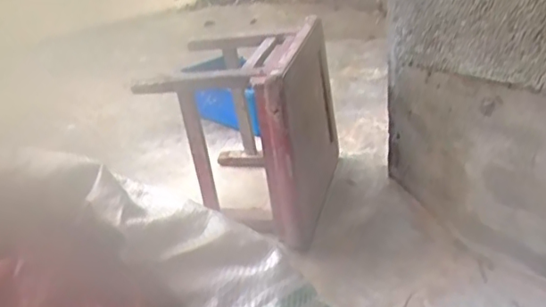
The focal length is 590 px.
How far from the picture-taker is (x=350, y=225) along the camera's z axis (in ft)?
4.195

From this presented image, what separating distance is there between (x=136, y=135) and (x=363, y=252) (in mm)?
877

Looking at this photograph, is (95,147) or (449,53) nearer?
(449,53)

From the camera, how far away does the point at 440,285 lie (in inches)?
48.07

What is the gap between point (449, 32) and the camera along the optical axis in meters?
1.080

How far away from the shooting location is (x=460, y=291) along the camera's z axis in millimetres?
1198

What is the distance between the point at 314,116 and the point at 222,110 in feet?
1.650

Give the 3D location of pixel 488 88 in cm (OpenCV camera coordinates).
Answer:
(39.8, -11.9, 107.3)

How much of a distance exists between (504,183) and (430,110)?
8.14 inches

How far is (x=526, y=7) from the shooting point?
3.124 feet

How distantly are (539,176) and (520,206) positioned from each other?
92mm

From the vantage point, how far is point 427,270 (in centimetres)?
124.4

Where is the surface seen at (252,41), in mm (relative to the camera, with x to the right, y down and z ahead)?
(-48, -254, 1327)

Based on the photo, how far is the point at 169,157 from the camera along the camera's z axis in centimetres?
157.4

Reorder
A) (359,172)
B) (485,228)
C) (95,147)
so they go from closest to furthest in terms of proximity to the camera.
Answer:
(485,228) → (359,172) → (95,147)

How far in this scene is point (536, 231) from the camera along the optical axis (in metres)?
1.148

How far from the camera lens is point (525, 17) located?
38.00 inches

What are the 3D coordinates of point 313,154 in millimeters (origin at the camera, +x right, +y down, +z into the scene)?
(87, 3, 1259)

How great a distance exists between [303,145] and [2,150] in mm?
1128

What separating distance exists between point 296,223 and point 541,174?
0.474 m

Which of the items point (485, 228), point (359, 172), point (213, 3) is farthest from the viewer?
point (213, 3)

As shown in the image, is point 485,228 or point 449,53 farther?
point 485,228

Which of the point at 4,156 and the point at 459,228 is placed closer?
the point at 459,228
